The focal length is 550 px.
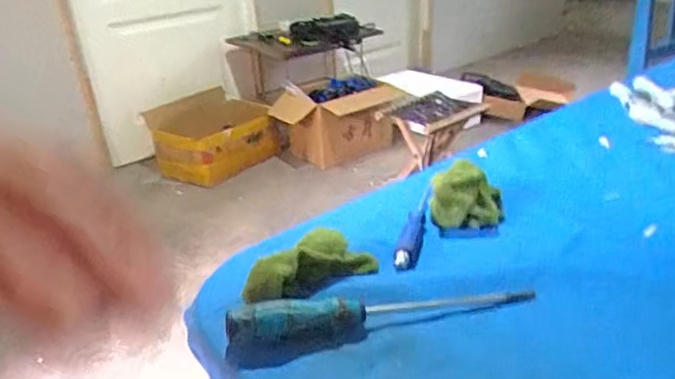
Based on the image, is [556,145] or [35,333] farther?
[35,333]

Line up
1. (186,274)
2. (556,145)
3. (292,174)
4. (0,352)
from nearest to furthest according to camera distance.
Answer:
(556,145)
(0,352)
(186,274)
(292,174)

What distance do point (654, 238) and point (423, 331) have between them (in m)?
0.267

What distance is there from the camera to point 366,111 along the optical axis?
214.9 cm

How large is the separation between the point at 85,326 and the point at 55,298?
0.440 feet

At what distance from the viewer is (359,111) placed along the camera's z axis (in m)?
2.177

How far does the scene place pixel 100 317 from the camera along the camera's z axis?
1.469 m

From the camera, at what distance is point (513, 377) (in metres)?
0.387

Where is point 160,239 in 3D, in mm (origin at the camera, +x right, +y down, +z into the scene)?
(-601, 169, 1880)

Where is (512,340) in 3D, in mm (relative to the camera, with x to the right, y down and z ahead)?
(133, 115, 422)

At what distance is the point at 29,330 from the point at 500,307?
1.348m

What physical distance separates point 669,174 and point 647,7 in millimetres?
1219

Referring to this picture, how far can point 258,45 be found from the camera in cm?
252.9

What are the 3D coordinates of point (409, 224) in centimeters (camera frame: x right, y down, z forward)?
(7.3, 3.5, 55.8)

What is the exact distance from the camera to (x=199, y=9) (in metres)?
2.614

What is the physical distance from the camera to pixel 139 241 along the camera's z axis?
182.5cm

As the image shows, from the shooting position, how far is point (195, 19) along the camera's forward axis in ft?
8.522

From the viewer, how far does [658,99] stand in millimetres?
824

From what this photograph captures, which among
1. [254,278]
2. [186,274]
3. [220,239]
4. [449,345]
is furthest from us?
[220,239]

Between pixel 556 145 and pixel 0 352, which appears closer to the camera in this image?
pixel 556 145

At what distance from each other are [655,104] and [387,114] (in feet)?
4.179

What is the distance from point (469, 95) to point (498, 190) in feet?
7.552

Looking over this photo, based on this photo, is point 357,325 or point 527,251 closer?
point 357,325
